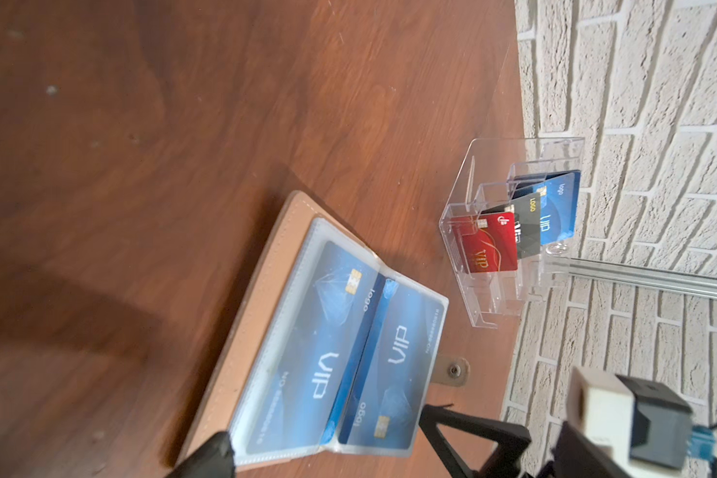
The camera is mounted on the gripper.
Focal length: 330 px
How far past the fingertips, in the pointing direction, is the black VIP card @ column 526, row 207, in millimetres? Approximately 220 mm.
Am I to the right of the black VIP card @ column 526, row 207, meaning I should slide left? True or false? False.
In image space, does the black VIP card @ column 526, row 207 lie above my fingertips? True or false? True.
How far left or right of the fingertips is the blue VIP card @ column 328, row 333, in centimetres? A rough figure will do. 3 cm to the left.
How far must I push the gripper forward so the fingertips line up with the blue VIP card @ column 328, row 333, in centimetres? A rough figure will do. Approximately 6 cm.
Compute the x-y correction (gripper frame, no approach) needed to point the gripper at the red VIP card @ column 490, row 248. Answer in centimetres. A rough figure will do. 9 cm to the right and 5 cm down.
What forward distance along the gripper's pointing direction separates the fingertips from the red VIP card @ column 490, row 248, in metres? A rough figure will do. Approximately 0.22 m.
